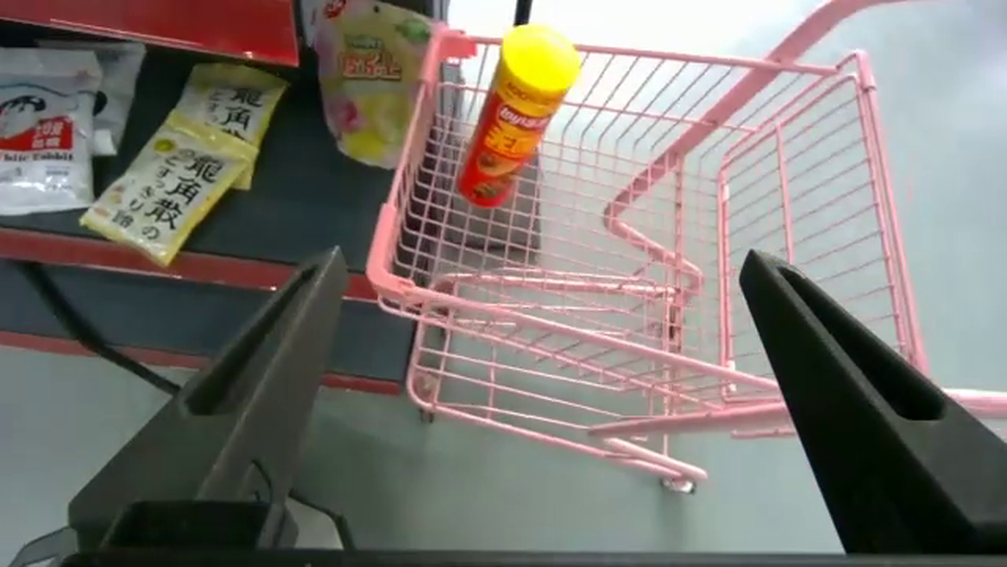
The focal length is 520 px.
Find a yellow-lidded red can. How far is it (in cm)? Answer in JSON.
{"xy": [540, 60], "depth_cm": 42.8}
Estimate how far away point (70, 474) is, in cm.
102.0
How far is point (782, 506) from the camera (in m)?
1.144
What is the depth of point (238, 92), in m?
0.719
